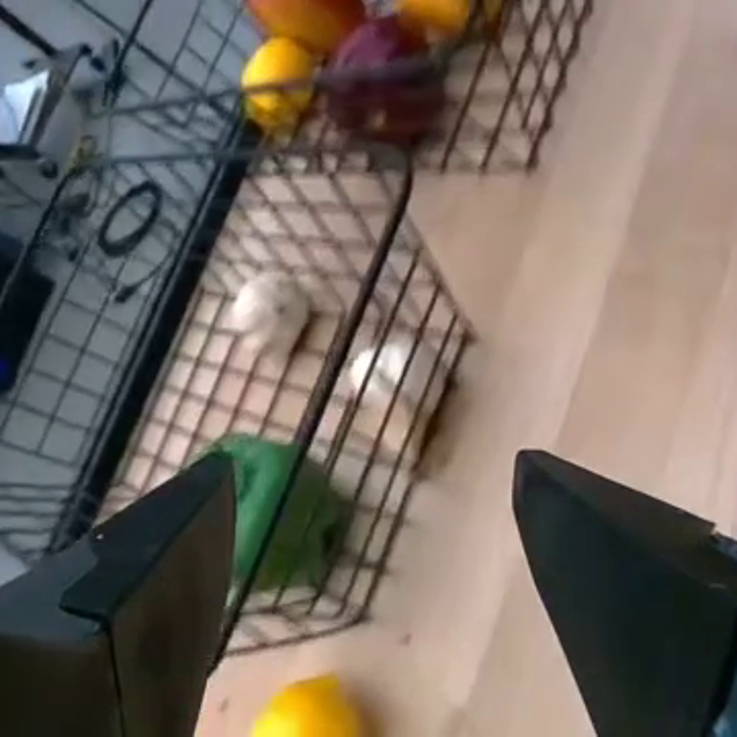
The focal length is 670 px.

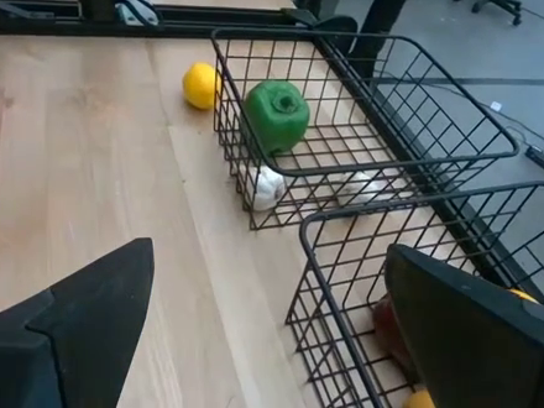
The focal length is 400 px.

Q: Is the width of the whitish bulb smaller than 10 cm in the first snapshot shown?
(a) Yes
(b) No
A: (a)
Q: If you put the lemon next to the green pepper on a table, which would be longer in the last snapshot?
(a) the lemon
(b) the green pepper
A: (b)
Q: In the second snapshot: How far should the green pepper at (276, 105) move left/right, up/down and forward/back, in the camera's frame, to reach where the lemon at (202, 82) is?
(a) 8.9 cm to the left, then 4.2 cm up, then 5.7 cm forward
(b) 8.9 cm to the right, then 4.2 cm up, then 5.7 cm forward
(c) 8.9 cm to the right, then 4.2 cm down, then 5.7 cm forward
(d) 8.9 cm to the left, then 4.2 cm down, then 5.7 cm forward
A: (a)
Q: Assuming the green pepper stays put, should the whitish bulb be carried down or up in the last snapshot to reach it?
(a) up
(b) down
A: (a)
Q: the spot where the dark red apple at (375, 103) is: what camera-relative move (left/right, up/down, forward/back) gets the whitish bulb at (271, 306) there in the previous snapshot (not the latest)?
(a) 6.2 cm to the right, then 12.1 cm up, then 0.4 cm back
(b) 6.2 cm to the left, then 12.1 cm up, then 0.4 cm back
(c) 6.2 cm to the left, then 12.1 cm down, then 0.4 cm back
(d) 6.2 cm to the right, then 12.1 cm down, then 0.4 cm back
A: (a)
